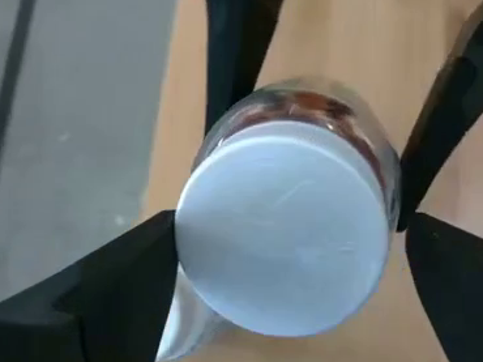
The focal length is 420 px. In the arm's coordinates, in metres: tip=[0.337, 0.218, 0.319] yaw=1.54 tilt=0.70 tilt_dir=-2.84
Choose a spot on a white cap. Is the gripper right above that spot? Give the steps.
White cap: at (280, 242)
Where the gripper would land: (296, 229)
Offset right in the picture ~ -0.001 m
Offset up in the picture ~ -0.005 m
Picture right, in the arm's axes = (cos(yaw), sin(yaw)) = (cos(1.54), sin(1.54)) = (0.031, 1.000)
Picture up, in the arm's axes = (-sin(yaw), cos(yaw)) = (-1.000, 0.031)
Move = offset right * picture right + offset up * picture up = -0.001 * (0.031, 1.000) + (-0.005) * (-1.000, 0.031) = (0.005, -0.001) m
Target = tip + move = (0.337, 0.218) + (0.005, -0.001) = (0.342, 0.217) m
Distance to move = sqrt(0.005**2 + (-0.001)**2) = 0.005 m
Lined up (within 0.02 m)? 0.005 < 0.02, so yes
